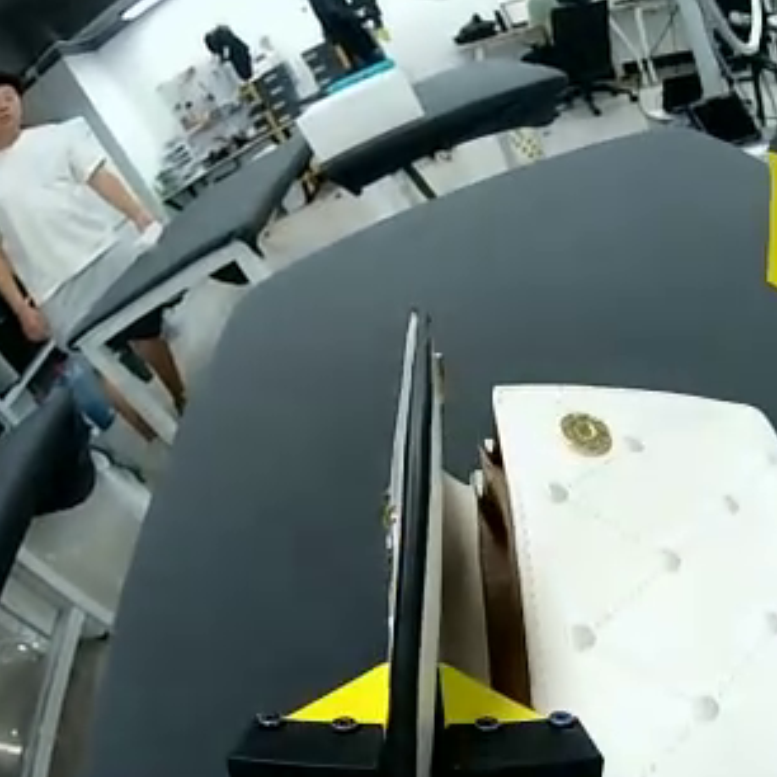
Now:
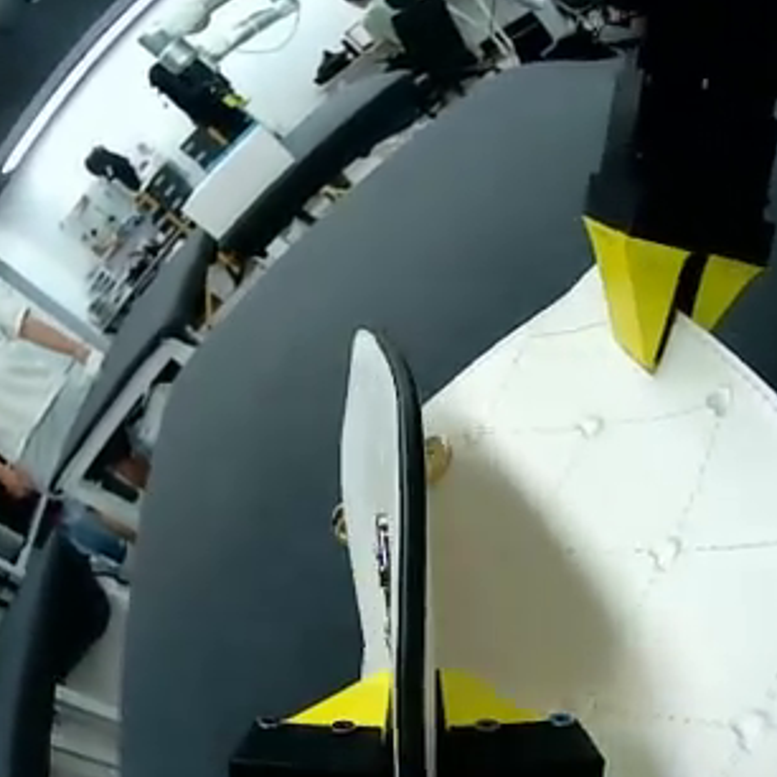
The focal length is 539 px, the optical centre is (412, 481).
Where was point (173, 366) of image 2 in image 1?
[235, 271]
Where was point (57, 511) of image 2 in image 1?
[59, 361]
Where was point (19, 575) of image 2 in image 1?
[2, 412]
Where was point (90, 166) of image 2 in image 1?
[208, 41]
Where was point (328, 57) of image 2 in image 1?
[476, 21]
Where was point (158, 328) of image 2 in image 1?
[232, 228]
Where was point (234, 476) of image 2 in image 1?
[305, 432]
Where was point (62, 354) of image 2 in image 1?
[122, 213]
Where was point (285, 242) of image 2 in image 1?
[387, 194]
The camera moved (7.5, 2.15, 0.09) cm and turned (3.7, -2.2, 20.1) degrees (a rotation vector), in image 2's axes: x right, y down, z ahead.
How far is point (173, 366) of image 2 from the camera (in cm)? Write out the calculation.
Match in image 1: (235, 271)
Lens distortion: too large to triangulate
Depth by eye ≈ 138.7 cm
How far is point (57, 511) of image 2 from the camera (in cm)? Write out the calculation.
Match in image 1: (59, 361)
Lens distortion: too large to triangulate
Depth by eye ≈ 301.5 cm
